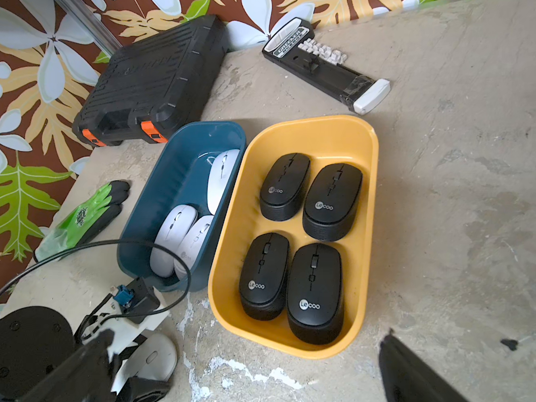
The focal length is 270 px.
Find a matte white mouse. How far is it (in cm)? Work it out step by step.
Position in the image: (222, 169)
Endpoints: (208, 205), (229, 150)
Apparent size = sqrt((229 - 208)^2 + (205 - 150)^2) = 59 px
Actual size: about 9.3 cm
Depth = focal length * actual size / apparent size = 270 * 9.3 / 59 = 42.6 cm
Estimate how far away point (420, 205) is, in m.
0.299
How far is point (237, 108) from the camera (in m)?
0.522
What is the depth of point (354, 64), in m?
0.433
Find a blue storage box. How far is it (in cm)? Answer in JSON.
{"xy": [176, 185], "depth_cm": 48.4}
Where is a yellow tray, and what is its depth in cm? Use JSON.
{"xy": [332, 138], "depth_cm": 34.7}
